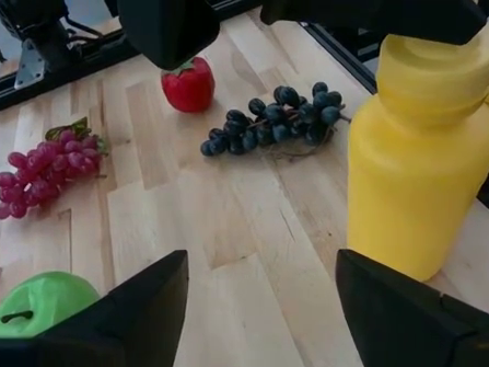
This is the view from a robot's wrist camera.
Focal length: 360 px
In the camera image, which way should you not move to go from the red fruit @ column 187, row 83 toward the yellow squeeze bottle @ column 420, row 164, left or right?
left
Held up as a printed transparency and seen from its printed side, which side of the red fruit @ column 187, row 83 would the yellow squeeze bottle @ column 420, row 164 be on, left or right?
right
